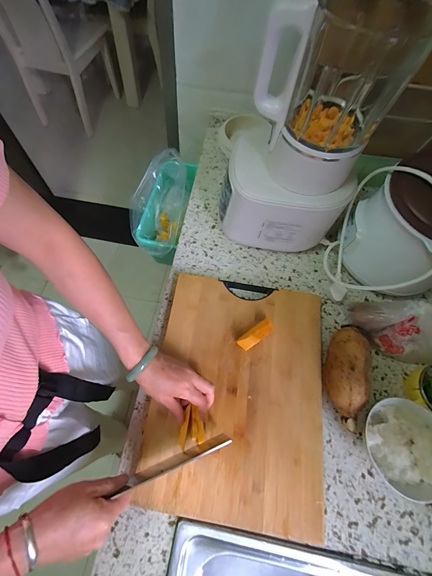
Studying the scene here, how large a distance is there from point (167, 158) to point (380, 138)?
522 mm

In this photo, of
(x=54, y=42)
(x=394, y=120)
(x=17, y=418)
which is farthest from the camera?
(x=54, y=42)

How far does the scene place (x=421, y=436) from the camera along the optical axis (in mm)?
451

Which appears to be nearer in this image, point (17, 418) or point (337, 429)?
point (17, 418)

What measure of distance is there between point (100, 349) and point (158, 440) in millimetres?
219

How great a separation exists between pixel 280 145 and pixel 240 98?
34.7cm

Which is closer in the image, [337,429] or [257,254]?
[337,429]

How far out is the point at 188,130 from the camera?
2.823ft

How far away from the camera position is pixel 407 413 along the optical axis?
18.35 inches

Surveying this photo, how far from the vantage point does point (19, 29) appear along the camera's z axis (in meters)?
1.289

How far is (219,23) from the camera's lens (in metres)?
0.628

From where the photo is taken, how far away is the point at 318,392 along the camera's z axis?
1.617 feet

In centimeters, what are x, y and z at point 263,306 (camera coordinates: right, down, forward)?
(9.1, 3.6, 55.7)

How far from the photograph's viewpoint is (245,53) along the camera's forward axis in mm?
627

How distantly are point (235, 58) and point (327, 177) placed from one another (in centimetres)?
43.2

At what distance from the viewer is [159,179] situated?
736 millimetres

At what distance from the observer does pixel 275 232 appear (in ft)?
1.826

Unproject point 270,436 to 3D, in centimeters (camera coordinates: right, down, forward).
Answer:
(8.7, 24.4, 45.9)

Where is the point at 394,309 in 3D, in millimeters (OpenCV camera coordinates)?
(315, 38, 516)

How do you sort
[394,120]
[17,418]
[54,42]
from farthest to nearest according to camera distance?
1. [54,42]
2. [394,120]
3. [17,418]

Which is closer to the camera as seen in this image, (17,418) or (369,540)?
(17,418)

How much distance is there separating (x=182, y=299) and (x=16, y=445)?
0.330 metres

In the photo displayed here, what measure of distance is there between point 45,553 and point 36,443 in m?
0.113
